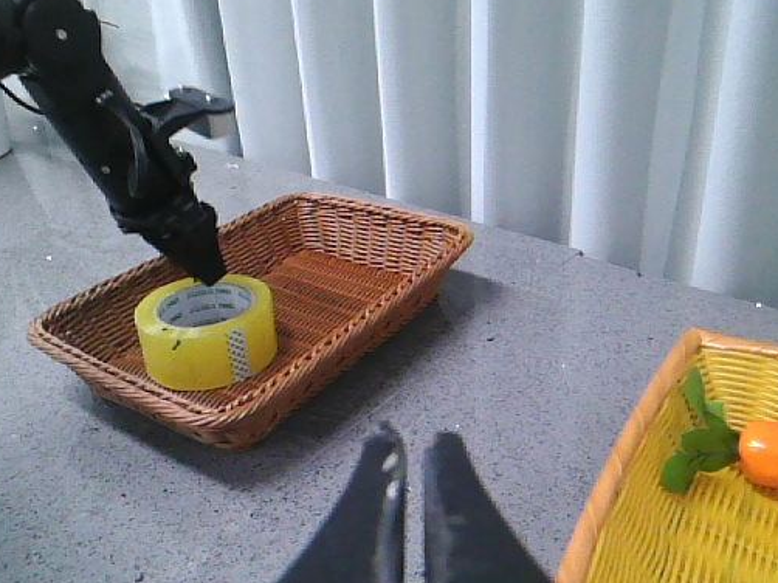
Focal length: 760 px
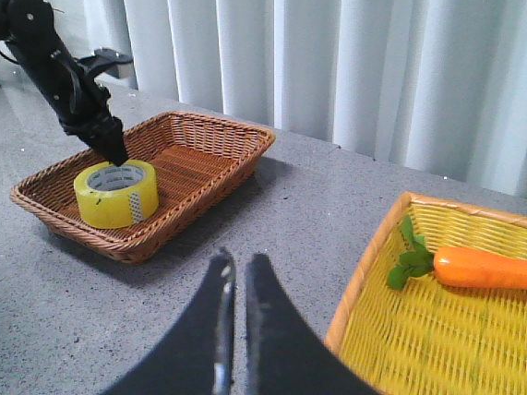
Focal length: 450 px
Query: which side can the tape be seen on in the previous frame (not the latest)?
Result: left
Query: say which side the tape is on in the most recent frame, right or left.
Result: left
